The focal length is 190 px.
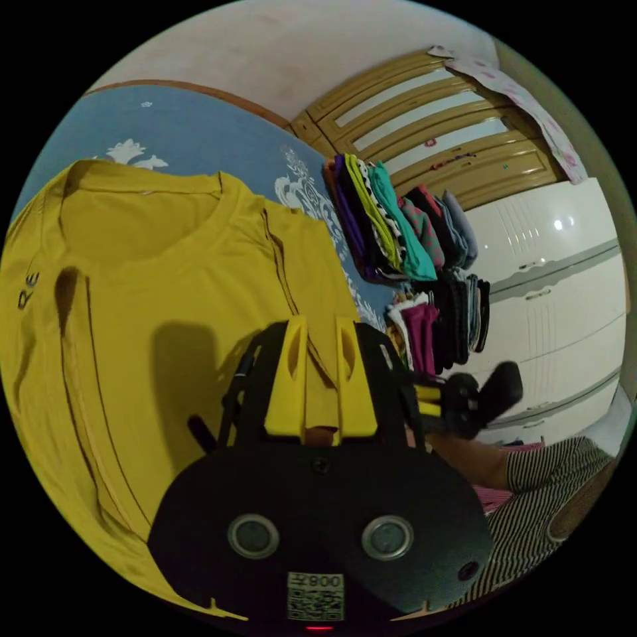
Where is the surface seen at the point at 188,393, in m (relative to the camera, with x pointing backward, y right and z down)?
(-0.163, -0.144, 0.075)

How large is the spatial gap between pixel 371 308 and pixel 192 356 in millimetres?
518

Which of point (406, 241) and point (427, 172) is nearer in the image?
point (406, 241)

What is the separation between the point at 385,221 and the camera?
1.685 ft

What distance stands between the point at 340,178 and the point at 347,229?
0.668 ft

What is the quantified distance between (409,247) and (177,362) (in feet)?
1.996

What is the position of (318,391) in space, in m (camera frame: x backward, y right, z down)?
(-0.313, -0.006, 0.119)

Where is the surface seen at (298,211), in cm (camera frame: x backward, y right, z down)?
(-38.2, -5.3, -25.6)

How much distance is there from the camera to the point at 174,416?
14.4 cm

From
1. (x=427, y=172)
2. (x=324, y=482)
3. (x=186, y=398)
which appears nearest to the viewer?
(x=324, y=482)

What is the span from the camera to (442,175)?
45.06 inches

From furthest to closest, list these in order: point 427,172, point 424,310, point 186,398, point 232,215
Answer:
point 427,172 > point 424,310 > point 232,215 > point 186,398

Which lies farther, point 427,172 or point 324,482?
point 427,172

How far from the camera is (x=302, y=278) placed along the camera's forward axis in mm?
344

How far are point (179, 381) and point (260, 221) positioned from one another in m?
0.278

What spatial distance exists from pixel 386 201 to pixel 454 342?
0.845m

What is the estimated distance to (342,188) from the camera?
54.9cm

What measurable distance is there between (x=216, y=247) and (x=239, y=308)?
3.81 inches

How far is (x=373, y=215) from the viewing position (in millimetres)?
523

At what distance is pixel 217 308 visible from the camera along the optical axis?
0.214 m

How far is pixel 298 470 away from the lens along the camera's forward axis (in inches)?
1.78

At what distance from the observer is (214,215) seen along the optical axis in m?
0.230
